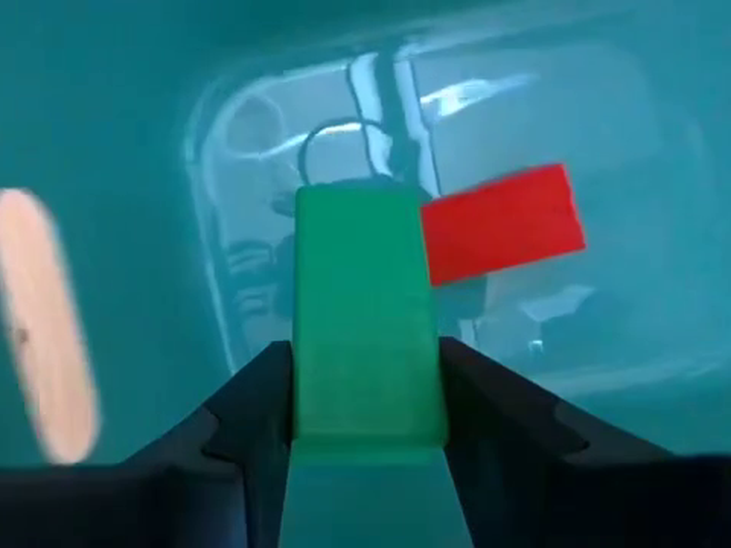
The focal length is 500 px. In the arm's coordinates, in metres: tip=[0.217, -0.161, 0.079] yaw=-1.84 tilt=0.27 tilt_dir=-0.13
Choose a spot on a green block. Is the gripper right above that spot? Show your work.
Green block: pixel (370, 416)
Going straight down, the gripper lands at: (360, 360)
Offset right in the image ≈ 0.000 m
Offset up in the image ≈ -0.004 m
Image right, in the arm's axes = (cos(yaw), sin(yaw)) = (cos(-1.84), sin(-1.84)) = (-0.266, -0.964)
Image up, in the arm's axes = (-sin(yaw), cos(yaw)) = (0.964, -0.266)
Move = offset right · image right + offset up · image up = 0.000 · (-0.266, -0.964) + (-0.004) · (0.964, -0.266) = (-0.004, 0.001) m
New position = tip + move = (0.217, -0.161) + (-0.004, 0.001) = (0.213, -0.160) m
Length of the move = √((-0.004)² + 0.001²) = 0.004 m
Lined up (within 0.02 m)? 0.004 < 0.02, so yes
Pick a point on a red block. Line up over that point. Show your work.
Red block: pixel (501, 226)
Going straight down, the gripper lands at: (360, 360)
Offset right in the image ≈ 0.050 m
Offset up in the image ≈ 0.030 m
Image right, in the arm's axes = (cos(yaw), sin(yaw)) = (cos(-1.84), sin(-1.84)) = (-0.266, -0.964)
Image up, in the arm's axes = (-sin(yaw), cos(yaw)) = (0.964, -0.266)
Move = offset right · image right + offset up · image up = 0.050 · (-0.266, -0.964) + 0.030 · (0.964, -0.266) = (0.016, -0.056) m
New position = tip + move = (0.217, -0.161) + (0.016, -0.056) = (0.233, -0.217) m
Length of the move = √(0.016² + (-0.056)²) = 0.058 m
Lined up to begin with (within 0.02 m)? 0.058 ≥ 0.02, so no
